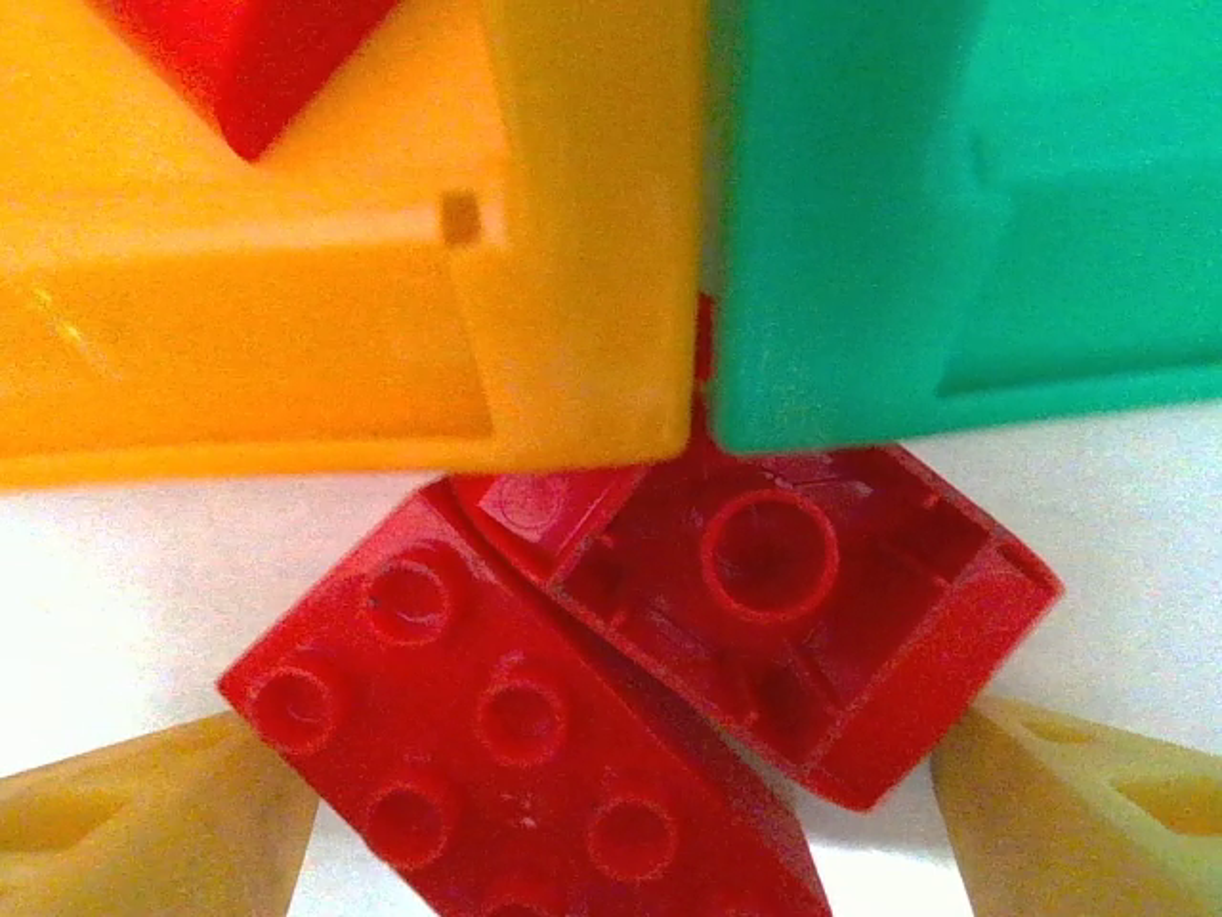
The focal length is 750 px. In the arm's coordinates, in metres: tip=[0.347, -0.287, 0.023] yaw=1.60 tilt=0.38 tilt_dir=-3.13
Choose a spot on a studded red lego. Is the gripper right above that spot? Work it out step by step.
Studded red lego: at (516, 746)
Going straight down, the gripper lands at: (624, 737)
Offset right in the picture ≈ -0.011 m
Offset up in the picture ≈ 0.008 m
Picture right, in the arm's axes = (cos(yaw), sin(yaw)) = (cos(1.60), sin(1.60)) = (-0.029, 1.000)
Picture up, in the arm's axes = (-sin(yaw), cos(yaw)) = (-1.000, -0.029)
Move = offset right * picture right + offset up * picture up = -0.011 * (-0.029, 1.000) + 0.008 * (-1.000, -0.029) = (-0.008, -0.011) m
Target = tip + move = (0.347, -0.287) + (-0.008, -0.011) = (0.339, -0.298) m
Distance to move = sqrt((-0.008)^2 + (-0.011)^2) = 0.014 m
Lined up (within 0.02 m)? 0.014 < 0.02, so yes
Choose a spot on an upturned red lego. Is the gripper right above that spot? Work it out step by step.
Upturned red lego: at (783, 593)
Going straight down, the gripper lands at: (624, 737)
Offset right in the picture ≈ 0.016 m
Offset up in the picture ≈ 0.024 m
Picture right, in the arm's axes = (cos(yaw), sin(yaw)) = (cos(1.60), sin(1.60)) = (-0.029, 1.000)
Picture up, in the arm's axes = (-sin(yaw), cos(yaw)) = (-1.000, -0.029)
Move = offset right * picture right + offset up * picture up = 0.016 * (-0.029, 1.000) + 0.024 * (-1.000, -0.029) = (-0.024, 0.015) m
Target = tip + move = (0.347, -0.287) + (-0.024, 0.015) = (0.323, -0.272) m
Distance to move = sqrt((-0.024)^2 + 0.015^2) = 0.028 m
Lined up (within 0.02 m)? 0.028 >= 0.02, so no
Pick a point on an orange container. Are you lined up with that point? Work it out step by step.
Orange container: at (285, 325)
Going straight down, the gripper lands at: (624, 737)
Offset right in the picture ≈ -0.024 m
Offset up in the picture ≈ 0.048 m
Picture right, in the arm's axes = (cos(yaw), sin(yaw)) = (cos(1.60), sin(1.60)) = (-0.029, 1.000)
Picture up, in the arm's axes = (-sin(yaw), cos(yaw)) = (-1.000, -0.029)
Move = offset right * picture right + offset up * picture up = -0.024 * (-0.029, 1.000) + 0.048 * (-1.000, -0.029) = (-0.047, -0.025) m
Target = tip + move = (0.347, -0.287) + (-0.047, -0.025) = (0.300, -0.312) m
Distance to move = sqrt((-0.047)^2 + (-0.025)^2) = 0.053 m
Lined up (within 0.02 m)? 0.053 >= 0.02, so no
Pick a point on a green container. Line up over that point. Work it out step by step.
Green container: at (993, 191)
Going straight down, the gripper lands at: (624, 737)
Offset right in the picture ≈ 0.022 m
Offset up in the picture ≈ 0.053 m
Picture right, in the arm's axes = (cos(yaw), sin(yaw)) = (cos(1.60), sin(1.60)) = (-0.029, 1.000)
Picture up, in the arm's axes = (-sin(yaw), cos(yaw)) = (-1.000, -0.029)
Move = offset right * picture right + offset up * picture up = 0.022 * (-0.029, 1.000) + 0.053 * (-1.000, -0.029) = (-0.054, 0.020) m
Target = tip + move = (0.347, -0.287) + (-0.054, 0.020) = (0.293, -0.267) m
Distance to move = sqrt((-0.054)^2 + 0.020^2) = 0.058 m
Lined up before the move (within 0.02 m)? 0.058 >= 0.02, so no
